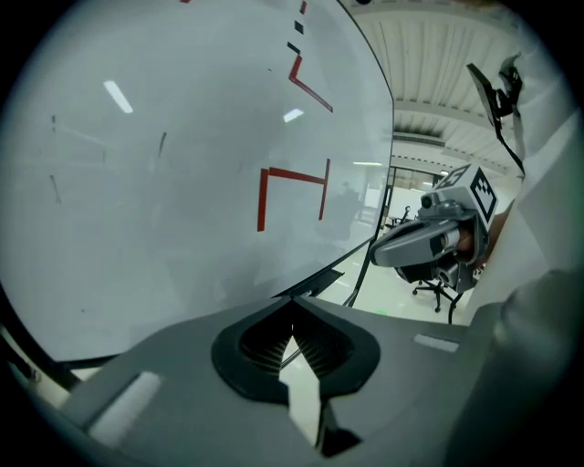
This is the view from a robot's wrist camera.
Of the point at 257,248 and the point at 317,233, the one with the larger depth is the point at 317,233.
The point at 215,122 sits 0.102 m from the camera.
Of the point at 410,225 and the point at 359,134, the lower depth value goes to the point at 410,225.
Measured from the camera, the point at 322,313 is 0.078 m away.
